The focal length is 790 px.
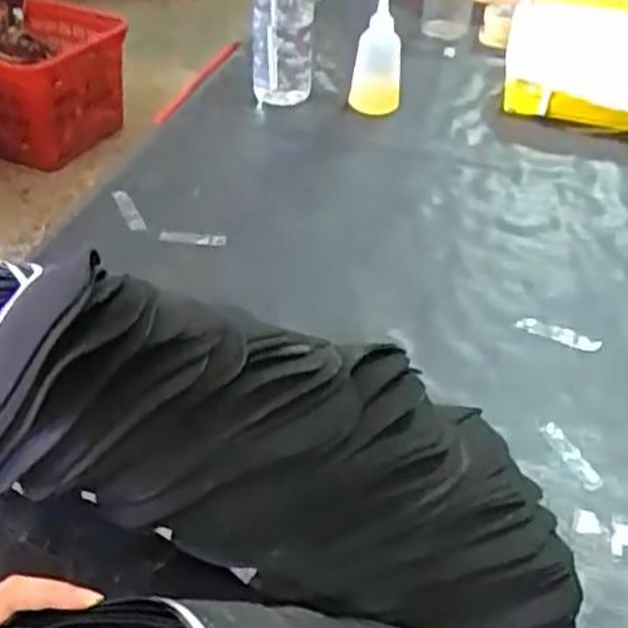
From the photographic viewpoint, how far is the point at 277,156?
0.96 m

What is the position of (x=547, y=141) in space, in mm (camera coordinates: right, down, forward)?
(299, -221, 1004)

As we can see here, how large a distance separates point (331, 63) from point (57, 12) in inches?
66.91

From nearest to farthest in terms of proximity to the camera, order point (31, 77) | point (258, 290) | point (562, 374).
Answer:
point (562, 374), point (258, 290), point (31, 77)

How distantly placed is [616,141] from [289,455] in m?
0.76

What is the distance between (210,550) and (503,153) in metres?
0.66

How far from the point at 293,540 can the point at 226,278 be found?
1.342 feet

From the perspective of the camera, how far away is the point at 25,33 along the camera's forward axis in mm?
2330

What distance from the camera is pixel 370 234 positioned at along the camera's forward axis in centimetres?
84.6

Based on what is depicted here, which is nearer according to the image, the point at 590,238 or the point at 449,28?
the point at 590,238

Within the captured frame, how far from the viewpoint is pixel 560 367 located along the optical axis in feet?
2.23

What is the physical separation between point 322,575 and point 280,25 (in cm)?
75.2

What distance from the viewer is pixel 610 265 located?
0.80m

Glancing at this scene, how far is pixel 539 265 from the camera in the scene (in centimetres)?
78.6

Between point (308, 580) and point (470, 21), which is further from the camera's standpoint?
point (470, 21)

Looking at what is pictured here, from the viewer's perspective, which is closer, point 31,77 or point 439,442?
point 439,442

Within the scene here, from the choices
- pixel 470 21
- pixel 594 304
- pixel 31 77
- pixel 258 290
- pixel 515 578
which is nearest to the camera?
pixel 515 578

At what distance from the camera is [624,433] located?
613 mm

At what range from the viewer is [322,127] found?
105.3 cm

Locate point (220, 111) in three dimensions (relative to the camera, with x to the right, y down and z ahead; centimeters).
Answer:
(-12.2, -26.4, 102.0)

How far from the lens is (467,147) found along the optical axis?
0.97 meters

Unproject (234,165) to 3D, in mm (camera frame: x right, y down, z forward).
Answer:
(-97, -183, 967)

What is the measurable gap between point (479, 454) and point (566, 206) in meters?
0.47
